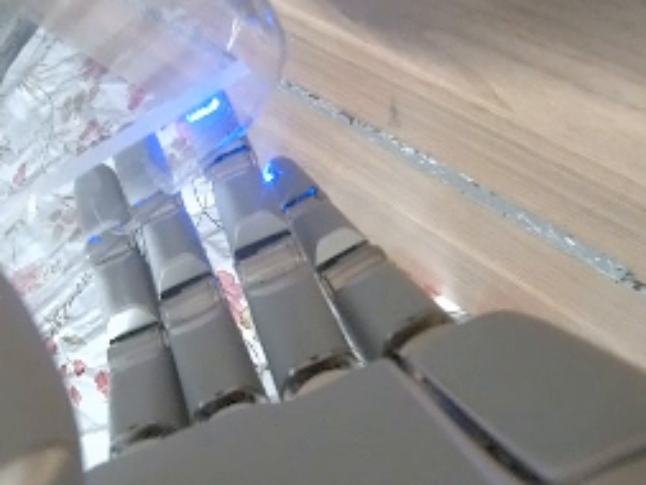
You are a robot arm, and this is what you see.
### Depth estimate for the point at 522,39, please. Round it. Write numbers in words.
seventeen centimetres

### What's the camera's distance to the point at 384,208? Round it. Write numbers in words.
forty-one centimetres

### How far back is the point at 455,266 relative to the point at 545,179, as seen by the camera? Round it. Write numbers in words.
nineteen centimetres

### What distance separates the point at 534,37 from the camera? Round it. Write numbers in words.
seventeen centimetres

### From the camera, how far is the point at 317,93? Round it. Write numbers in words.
thirty centimetres

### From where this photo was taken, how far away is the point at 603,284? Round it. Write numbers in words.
twenty-eight centimetres

